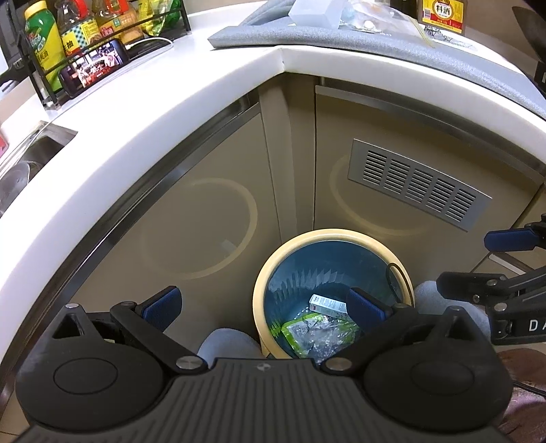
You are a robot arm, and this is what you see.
> Guess how far the spot at pixel x=124, y=74 is from the lens. I need it in centimeters. Answer in JSON.
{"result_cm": 34.7}
> Distance of the spot at pixel x=462, y=81 from the lens in centimeters? Answer in JSON.
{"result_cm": 18.0}
> At what distance from the camera does the spot at pixel x=274, y=280 appear in centimeters? Answer in JSON.
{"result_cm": 47.0}
